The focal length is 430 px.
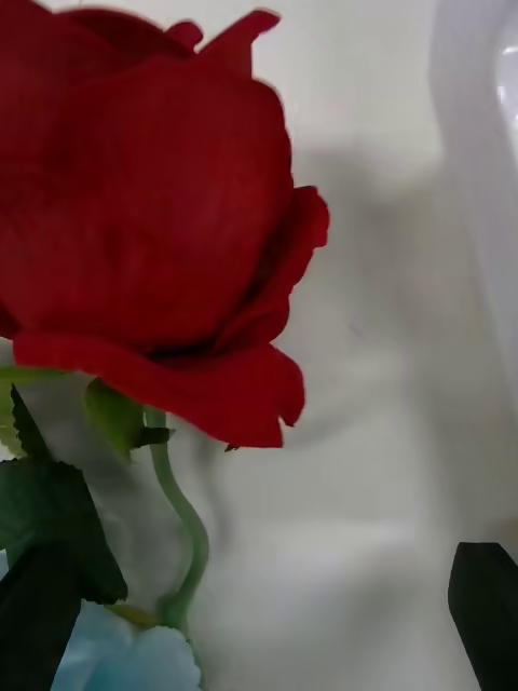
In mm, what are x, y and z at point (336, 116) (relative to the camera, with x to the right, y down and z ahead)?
(23, -65, 118)

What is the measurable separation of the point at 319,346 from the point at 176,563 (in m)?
0.079

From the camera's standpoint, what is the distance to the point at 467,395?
12.0 centimetres

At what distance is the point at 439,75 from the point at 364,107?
0.87 inches

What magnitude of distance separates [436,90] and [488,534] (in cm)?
12.7

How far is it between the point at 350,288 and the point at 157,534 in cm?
9.3

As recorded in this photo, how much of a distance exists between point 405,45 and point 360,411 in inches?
4.04

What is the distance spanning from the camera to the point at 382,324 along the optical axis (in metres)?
0.120

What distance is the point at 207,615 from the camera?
0.129m

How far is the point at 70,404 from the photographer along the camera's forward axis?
127 millimetres

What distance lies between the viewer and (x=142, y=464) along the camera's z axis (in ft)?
0.416

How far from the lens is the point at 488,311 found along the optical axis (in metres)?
0.118

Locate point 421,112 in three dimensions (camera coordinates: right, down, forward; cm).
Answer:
(4.6, -6.5, 11.6)

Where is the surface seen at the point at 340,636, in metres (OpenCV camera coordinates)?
(0.026, 0.087, 0.127)

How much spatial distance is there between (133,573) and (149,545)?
10 millimetres

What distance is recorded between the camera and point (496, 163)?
11.6 cm

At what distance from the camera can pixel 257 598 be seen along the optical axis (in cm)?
12.7

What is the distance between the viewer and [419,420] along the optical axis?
12.1 centimetres
